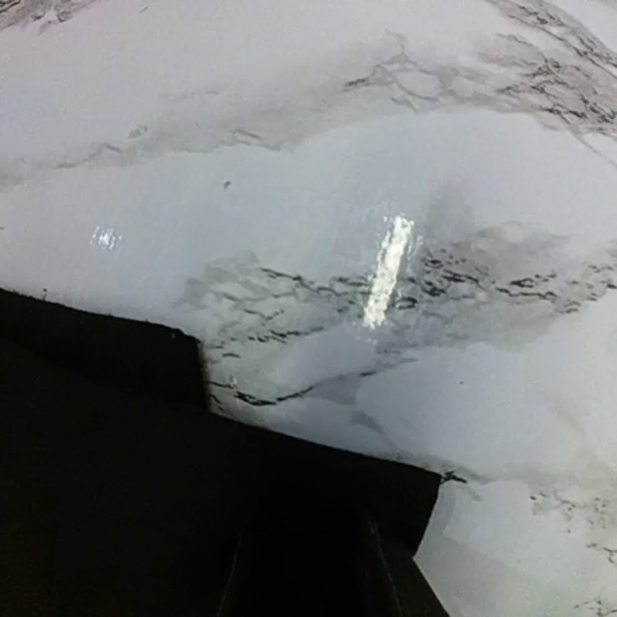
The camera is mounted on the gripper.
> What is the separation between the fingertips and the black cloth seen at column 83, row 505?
Close to 5.1 centimeters.
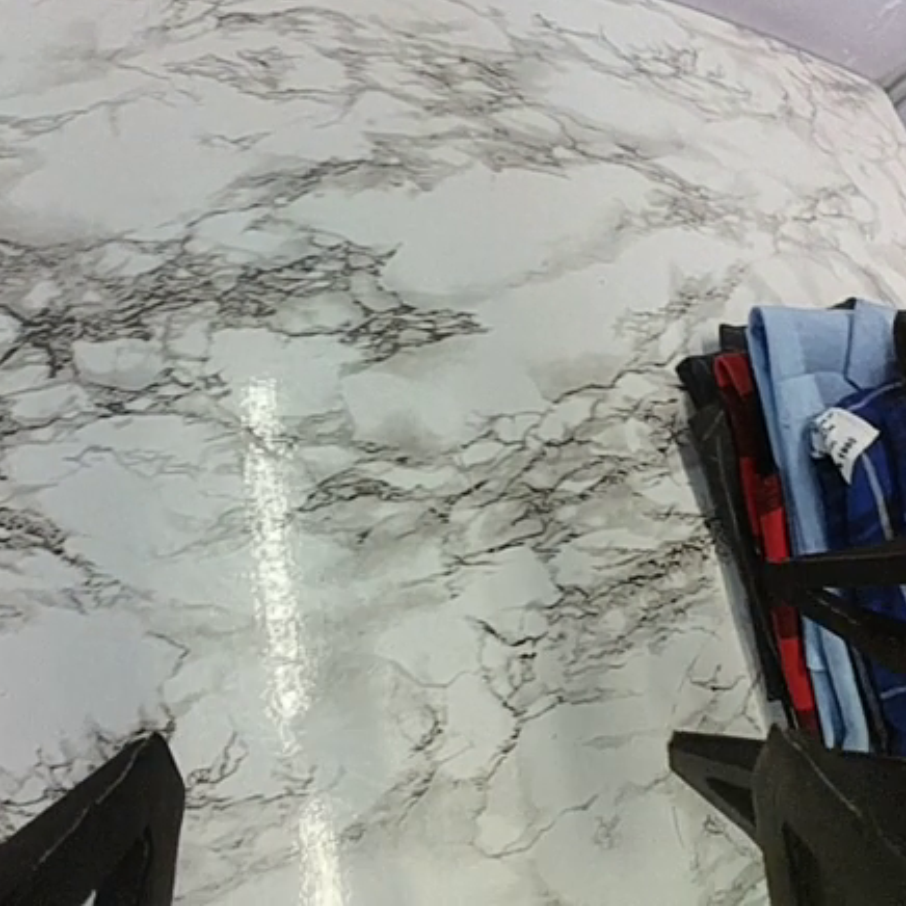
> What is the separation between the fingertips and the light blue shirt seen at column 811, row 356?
Close to 28.4 centimeters.
